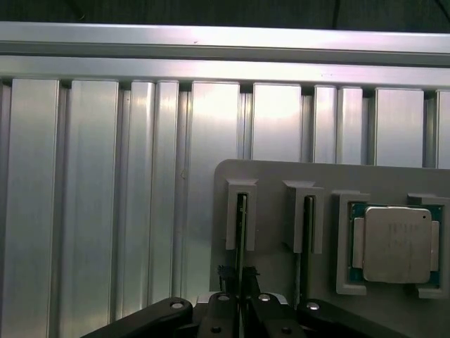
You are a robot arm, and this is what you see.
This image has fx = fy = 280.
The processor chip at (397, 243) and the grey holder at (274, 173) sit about 79 millimeters from each other.
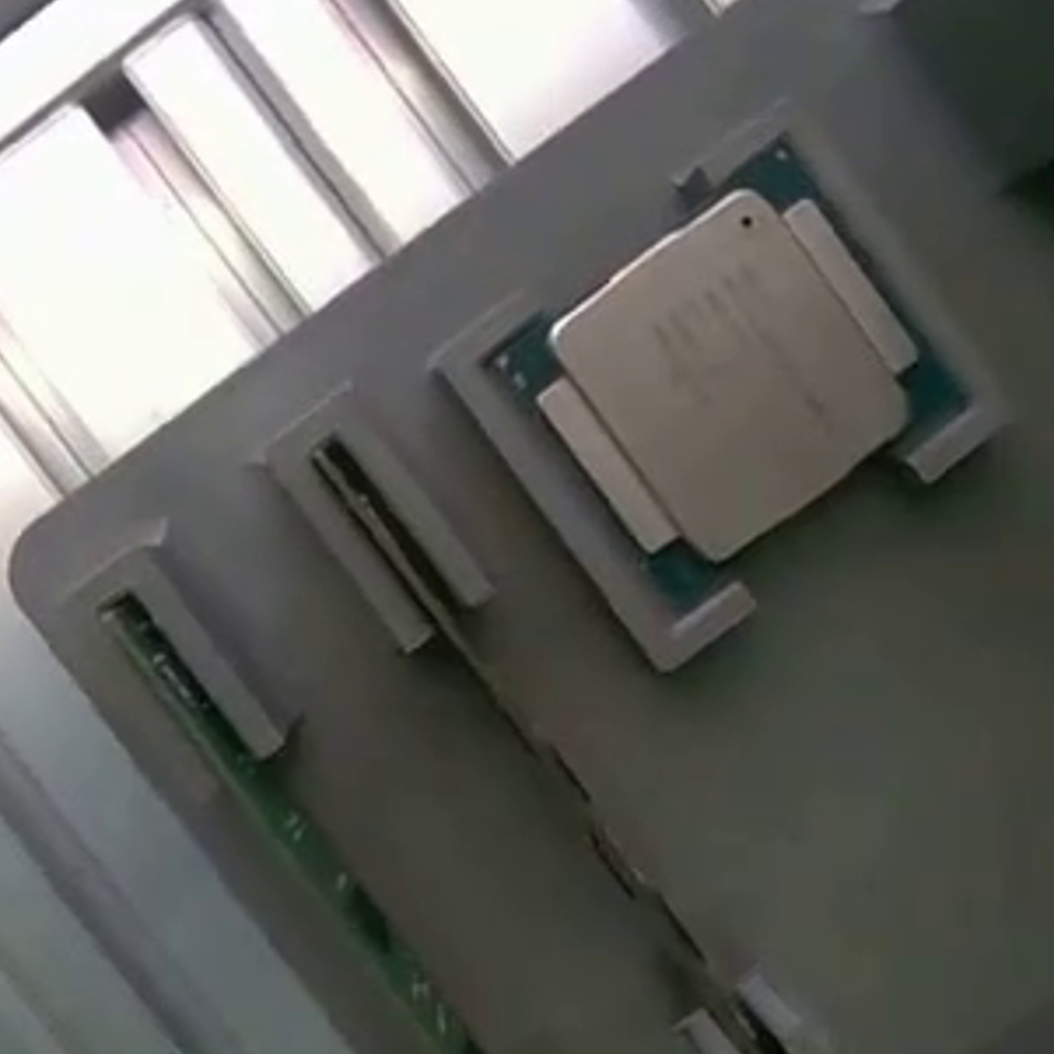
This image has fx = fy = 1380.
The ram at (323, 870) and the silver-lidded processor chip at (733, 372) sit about 93 millimeters from each other.
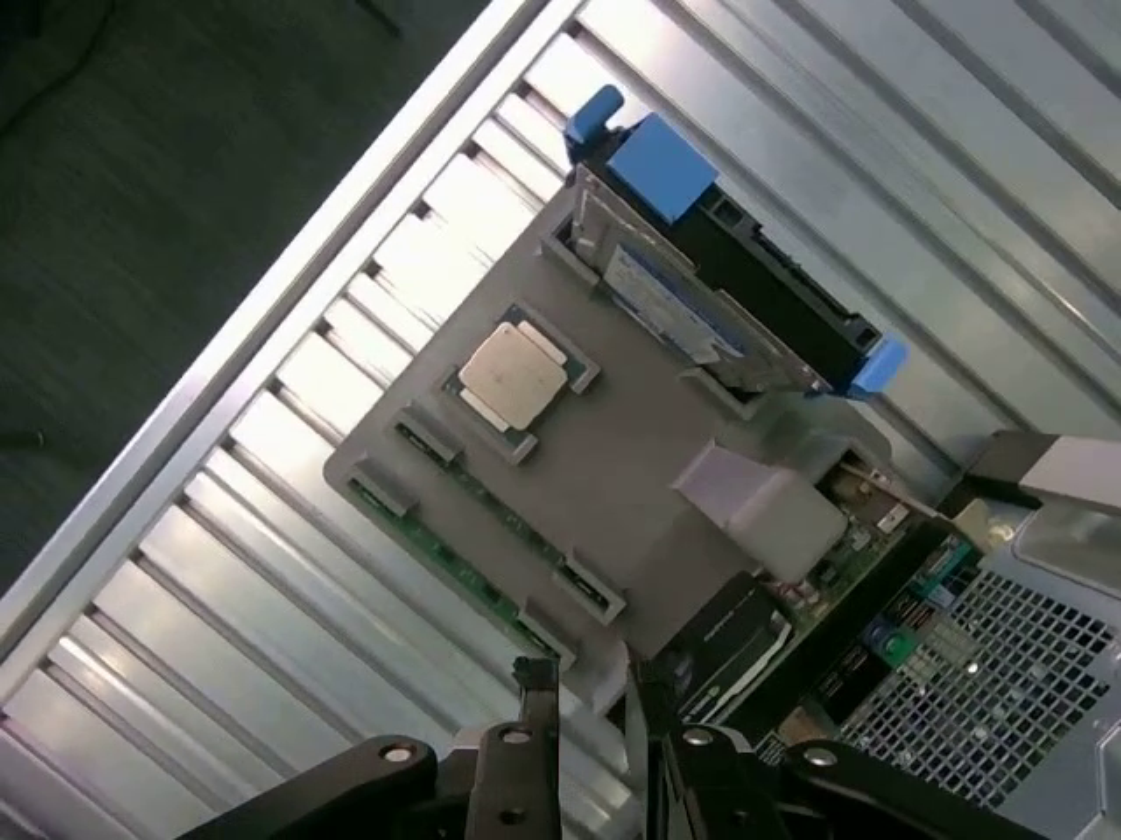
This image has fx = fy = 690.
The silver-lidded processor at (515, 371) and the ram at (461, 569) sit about 102 millimeters from each other.
